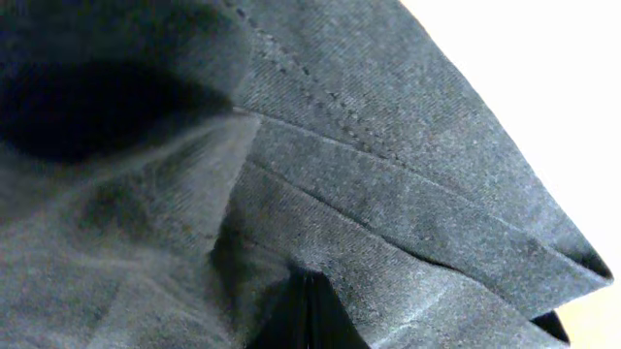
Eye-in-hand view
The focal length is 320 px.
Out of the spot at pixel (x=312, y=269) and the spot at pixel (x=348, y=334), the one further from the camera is the spot at pixel (x=312, y=269).
